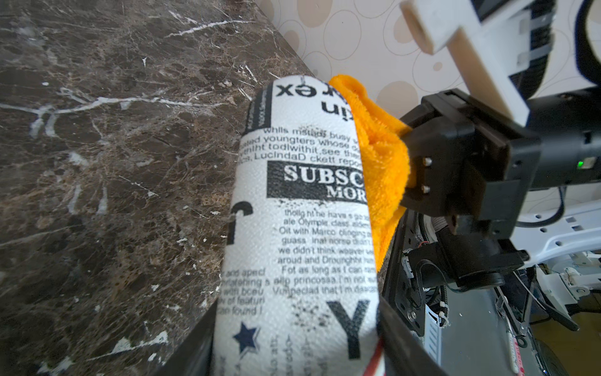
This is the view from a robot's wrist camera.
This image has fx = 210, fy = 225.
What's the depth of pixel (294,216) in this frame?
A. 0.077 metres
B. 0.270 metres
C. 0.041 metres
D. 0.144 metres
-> A. 0.077 metres
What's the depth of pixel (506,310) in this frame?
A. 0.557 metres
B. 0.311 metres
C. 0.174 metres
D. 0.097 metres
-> A. 0.557 metres
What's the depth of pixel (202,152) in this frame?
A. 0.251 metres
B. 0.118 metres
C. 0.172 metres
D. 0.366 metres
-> A. 0.251 metres
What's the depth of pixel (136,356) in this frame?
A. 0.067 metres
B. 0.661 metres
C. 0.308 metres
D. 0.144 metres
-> D. 0.144 metres
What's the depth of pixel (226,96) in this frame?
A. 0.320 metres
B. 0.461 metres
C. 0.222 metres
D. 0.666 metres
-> A. 0.320 metres
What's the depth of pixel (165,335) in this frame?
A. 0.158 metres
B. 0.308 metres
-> A. 0.158 metres
